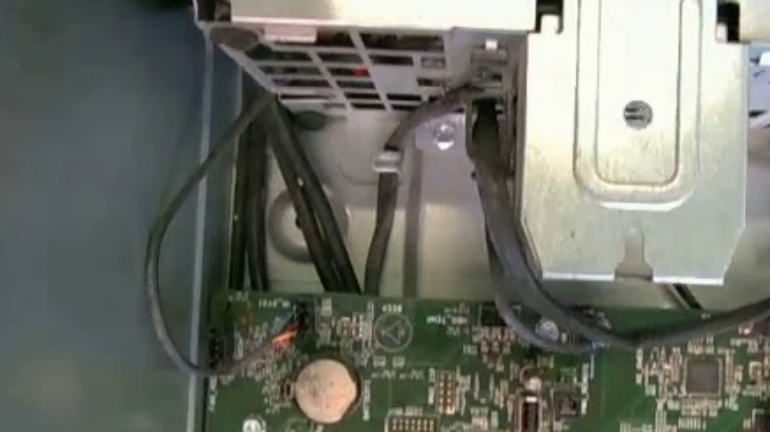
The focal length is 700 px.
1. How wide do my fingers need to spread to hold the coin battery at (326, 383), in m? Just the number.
0.020
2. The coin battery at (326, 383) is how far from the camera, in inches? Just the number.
8.8
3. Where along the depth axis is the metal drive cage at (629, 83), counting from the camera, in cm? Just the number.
14.9
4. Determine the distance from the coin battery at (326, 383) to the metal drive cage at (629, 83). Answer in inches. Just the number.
5.2
